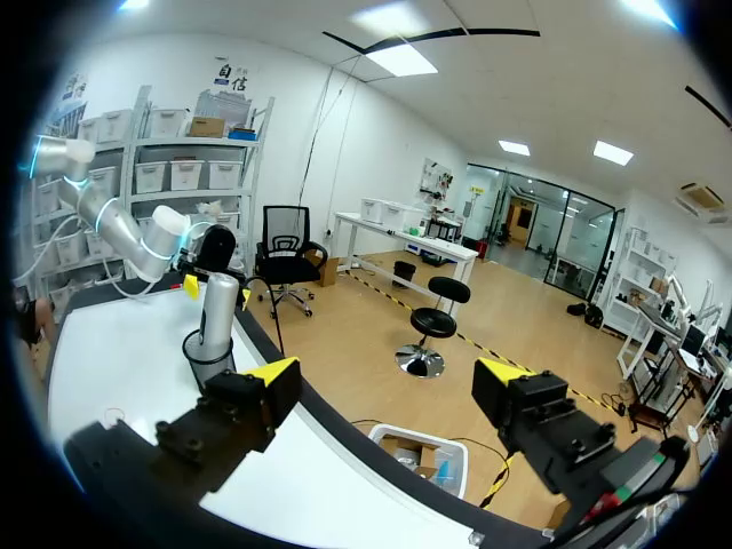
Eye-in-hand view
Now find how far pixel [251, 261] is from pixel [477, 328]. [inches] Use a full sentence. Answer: Measured point to point, pixel [477, 328] and pixel [251, 261] are 91.9 in apart.
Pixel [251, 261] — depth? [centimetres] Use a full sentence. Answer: Pixel [251, 261] lies at roughly 203.8 cm from the camera.
